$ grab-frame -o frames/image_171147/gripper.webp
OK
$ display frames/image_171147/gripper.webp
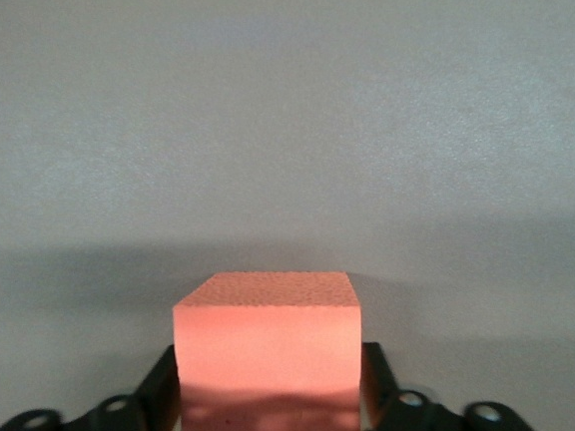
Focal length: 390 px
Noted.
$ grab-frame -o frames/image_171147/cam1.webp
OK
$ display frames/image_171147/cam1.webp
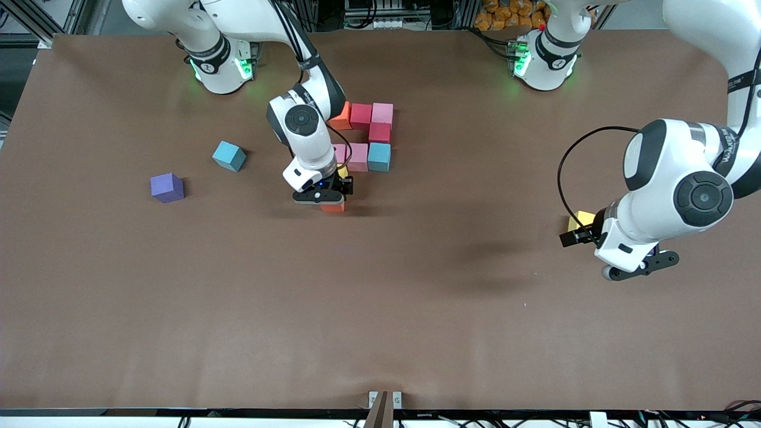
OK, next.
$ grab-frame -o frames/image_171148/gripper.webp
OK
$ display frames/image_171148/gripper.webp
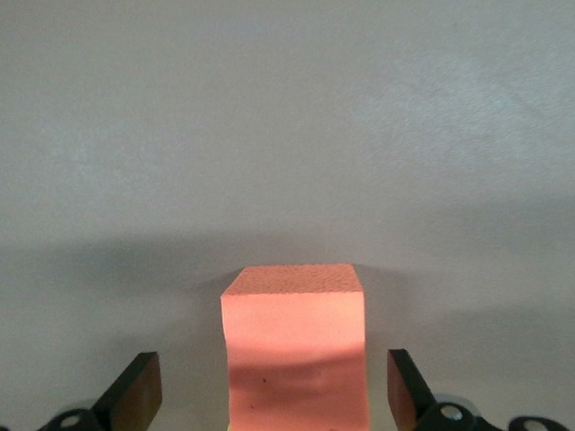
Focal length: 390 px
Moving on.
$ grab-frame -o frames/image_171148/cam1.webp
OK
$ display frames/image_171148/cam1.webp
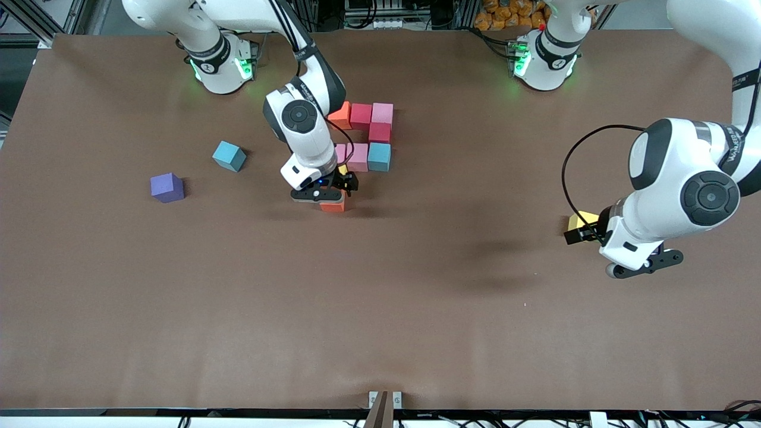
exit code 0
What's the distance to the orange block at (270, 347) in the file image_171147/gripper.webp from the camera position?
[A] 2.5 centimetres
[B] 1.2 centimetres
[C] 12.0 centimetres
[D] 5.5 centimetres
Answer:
[C]
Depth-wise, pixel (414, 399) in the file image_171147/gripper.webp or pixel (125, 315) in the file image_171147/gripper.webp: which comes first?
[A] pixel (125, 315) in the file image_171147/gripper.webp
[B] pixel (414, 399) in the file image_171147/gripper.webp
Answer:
[B]
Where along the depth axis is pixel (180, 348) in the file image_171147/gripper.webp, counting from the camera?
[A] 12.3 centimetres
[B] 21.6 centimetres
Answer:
[A]
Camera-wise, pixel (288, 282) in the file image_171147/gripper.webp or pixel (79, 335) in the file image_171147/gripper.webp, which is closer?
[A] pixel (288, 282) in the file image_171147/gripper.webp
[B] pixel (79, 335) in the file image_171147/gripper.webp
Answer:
[A]
